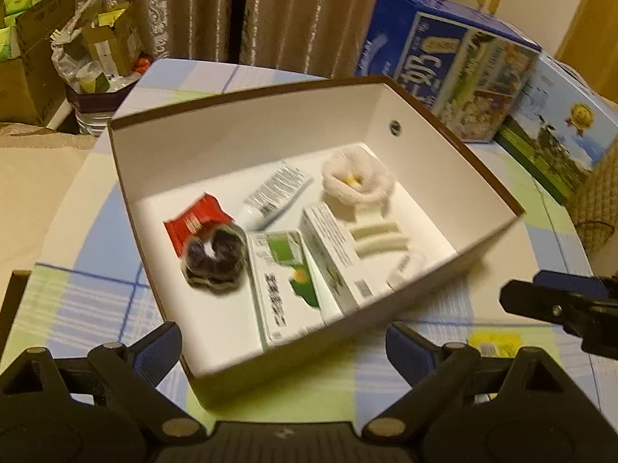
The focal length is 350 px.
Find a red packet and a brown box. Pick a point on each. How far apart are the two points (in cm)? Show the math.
Red packet: at (204, 213), depth ≈ 34.1 cm
Brown box: at (115, 46), depth ≈ 81.1 cm
Difference in the image plane ≈ 66.4 cm
Depth difference = 81.1 - 34.1 = 47.0 cm
Distance = √(difference in the image plane² + depth difference²) = √(66.4² + 47.0²) = 81.4 cm
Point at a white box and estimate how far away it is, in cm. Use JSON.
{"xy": [223, 145], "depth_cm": 37.7}
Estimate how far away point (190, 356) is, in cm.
29.0
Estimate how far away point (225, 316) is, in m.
0.316
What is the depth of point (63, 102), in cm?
98.3
